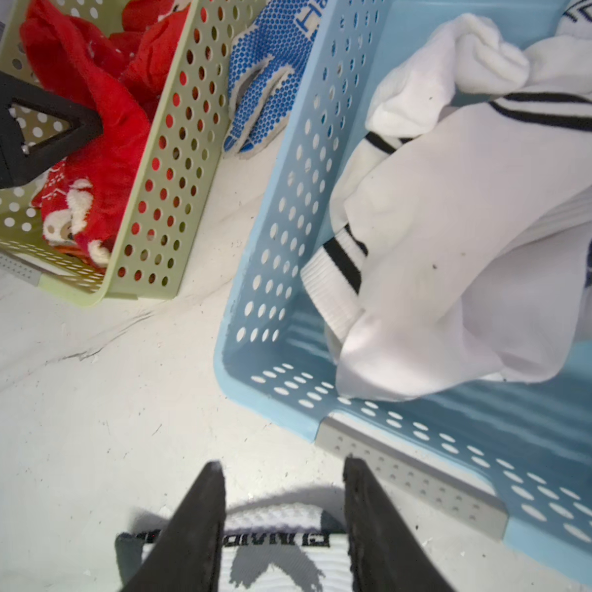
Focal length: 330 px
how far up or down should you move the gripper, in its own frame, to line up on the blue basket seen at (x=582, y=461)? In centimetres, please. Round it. Down by 8 centimeters.
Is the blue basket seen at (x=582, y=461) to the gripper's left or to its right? Right.
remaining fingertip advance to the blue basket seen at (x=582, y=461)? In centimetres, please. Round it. Approximately 6 centimeters.
